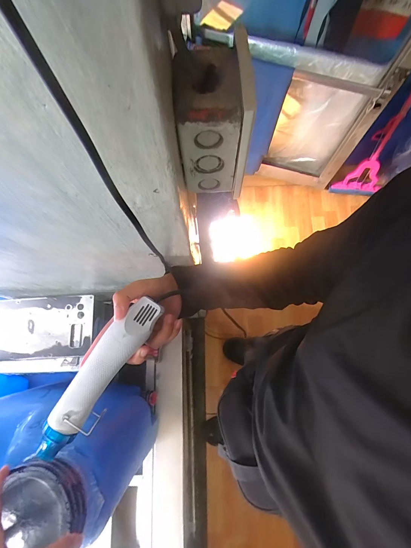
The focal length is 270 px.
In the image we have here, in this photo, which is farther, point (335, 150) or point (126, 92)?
point (335, 150)

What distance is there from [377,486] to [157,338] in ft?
0.863

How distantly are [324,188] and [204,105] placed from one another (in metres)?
1.722

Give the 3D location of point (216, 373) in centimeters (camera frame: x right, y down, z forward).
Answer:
(5.5, 50.8, 139.3)

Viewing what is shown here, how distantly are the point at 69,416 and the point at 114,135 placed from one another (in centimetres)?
31.2

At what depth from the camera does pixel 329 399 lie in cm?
25.6

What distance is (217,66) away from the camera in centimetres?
19.2

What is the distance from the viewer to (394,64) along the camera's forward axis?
888 millimetres

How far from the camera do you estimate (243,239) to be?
161.5cm

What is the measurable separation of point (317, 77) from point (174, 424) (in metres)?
1.296

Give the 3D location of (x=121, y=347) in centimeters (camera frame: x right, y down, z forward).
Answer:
(-10.0, 8.7, 32.3)

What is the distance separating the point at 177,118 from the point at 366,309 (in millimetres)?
213

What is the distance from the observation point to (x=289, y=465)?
1.018ft

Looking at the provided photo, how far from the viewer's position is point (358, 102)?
109.4 centimetres

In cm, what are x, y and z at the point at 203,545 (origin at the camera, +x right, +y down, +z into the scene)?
(-1.0, 128.6, 129.6)

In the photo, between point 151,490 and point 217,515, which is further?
point 217,515

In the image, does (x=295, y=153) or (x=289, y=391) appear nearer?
(x=289, y=391)

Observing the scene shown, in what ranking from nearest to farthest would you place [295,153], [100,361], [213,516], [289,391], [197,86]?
[197,86], [100,361], [289,391], [213,516], [295,153]

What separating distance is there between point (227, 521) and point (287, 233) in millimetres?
1494

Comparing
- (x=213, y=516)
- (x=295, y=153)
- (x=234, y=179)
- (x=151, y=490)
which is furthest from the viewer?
(x=295, y=153)

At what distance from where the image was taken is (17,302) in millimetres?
583

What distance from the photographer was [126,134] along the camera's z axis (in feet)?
0.489

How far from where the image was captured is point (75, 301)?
1.886 ft
